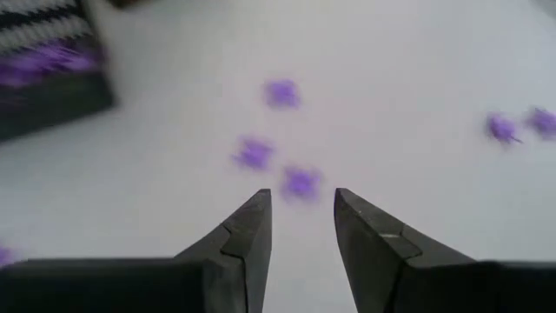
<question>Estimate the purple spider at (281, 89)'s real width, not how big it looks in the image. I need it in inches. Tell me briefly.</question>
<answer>That'd be about 1.1 in.</answer>
